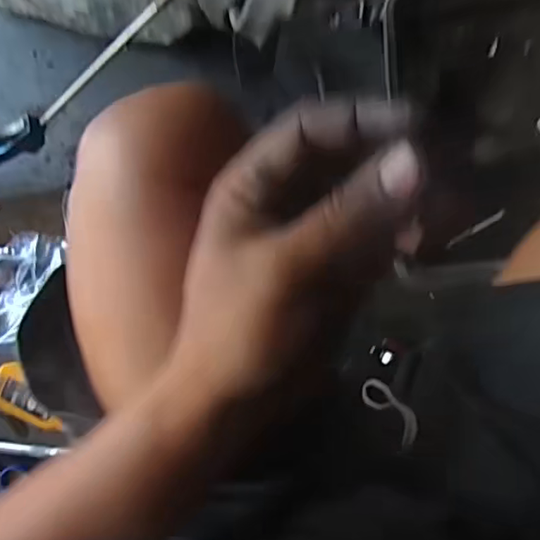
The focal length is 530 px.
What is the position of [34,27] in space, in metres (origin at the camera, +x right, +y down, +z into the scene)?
(-0.295, -0.287, 0.694)

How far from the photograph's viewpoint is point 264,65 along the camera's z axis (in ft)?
2.241

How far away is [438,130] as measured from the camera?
27.96 inches

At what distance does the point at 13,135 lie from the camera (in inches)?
22.95

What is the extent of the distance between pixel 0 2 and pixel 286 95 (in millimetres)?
371

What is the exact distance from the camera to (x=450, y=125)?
2.348 feet

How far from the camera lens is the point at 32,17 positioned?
689 millimetres

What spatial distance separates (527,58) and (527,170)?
0.404 ft

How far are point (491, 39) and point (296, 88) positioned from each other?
227 mm

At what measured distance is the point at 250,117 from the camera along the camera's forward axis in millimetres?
697

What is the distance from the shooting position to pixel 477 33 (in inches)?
27.75

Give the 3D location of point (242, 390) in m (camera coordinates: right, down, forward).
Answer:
(-0.012, 0.048, 0.200)

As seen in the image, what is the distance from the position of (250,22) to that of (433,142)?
376 mm

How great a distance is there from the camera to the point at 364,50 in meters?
0.714

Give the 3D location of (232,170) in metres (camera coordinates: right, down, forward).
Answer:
(-0.016, -0.035, 0.216)

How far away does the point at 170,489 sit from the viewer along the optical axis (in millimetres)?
227
